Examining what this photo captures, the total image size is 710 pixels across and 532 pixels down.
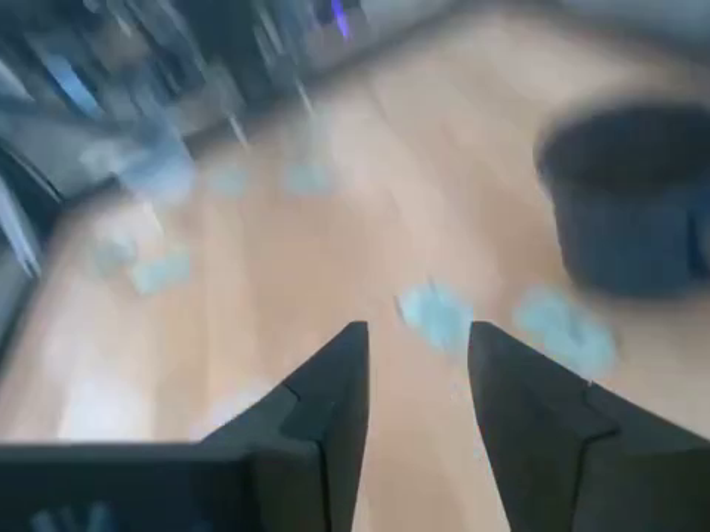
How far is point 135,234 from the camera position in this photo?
55.3cm

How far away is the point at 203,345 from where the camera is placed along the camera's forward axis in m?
0.39

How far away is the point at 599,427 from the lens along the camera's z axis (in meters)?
0.06

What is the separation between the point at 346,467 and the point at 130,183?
0.67m

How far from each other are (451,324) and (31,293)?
49.0 centimetres

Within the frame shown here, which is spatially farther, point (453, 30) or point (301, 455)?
point (453, 30)

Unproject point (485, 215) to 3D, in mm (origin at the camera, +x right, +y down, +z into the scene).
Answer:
(100, -39, 362)

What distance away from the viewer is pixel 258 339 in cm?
37.0

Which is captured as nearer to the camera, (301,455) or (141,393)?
(301,455)

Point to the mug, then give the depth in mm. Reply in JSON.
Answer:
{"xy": [645, 200], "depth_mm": 227}

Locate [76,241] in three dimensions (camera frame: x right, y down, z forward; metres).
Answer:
(-0.338, -0.030, 0.597)

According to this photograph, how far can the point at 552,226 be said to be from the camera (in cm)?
32.9

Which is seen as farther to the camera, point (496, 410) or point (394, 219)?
point (394, 219)

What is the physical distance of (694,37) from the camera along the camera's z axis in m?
0.40

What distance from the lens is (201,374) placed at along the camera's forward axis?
1.210 ft

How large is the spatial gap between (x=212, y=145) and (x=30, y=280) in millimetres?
266

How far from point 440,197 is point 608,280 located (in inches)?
6.28

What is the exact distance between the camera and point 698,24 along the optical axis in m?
0.39
